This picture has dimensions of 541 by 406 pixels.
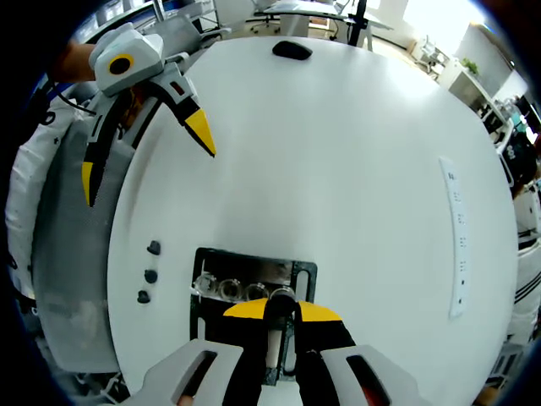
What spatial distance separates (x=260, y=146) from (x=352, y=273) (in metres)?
0.20

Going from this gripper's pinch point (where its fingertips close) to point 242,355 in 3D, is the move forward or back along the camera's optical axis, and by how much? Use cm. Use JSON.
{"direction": "back", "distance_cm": 7.5}

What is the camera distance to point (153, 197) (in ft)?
0.70

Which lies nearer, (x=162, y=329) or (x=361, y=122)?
(x=162, y=329)

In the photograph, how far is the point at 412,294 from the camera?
7.05 inches

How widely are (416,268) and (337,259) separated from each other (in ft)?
0.41

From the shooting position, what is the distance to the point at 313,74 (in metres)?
0.28

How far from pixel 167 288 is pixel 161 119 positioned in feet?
0.98

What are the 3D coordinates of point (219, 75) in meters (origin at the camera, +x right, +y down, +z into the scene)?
(-0.129, -0.303, 0.282)

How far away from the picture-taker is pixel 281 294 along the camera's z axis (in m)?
0.12

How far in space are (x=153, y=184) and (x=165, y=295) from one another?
159 millimetres

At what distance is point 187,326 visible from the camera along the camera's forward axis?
17.1 centimetres

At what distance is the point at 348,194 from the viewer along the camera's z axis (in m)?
0.21

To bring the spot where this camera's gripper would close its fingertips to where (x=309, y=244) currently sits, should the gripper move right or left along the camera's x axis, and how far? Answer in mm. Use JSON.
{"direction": "right", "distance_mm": 30}

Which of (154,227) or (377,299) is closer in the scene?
(377,299)

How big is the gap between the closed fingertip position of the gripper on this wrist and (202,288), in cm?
7.1

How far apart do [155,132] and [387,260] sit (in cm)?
42.0

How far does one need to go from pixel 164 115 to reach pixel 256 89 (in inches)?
7.30

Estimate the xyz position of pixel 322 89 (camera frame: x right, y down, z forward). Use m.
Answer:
(0.080, -0.237, 0.265)

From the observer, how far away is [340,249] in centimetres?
19.6

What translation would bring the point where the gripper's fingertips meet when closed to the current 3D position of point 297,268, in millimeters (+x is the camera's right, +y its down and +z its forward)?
(15, -6, 64)

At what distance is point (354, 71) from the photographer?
0.29 meters

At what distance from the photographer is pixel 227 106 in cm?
25.3

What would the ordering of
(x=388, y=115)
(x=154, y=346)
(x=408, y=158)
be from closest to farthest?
(x=154, y=346) → (x=408, y=158) → (x=388, y=115)

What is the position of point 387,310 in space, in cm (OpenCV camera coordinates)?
(13.7, 11.9, 17.6)

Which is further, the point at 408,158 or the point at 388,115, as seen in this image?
the point at 388,115

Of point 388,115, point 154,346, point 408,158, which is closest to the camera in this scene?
point 154,346
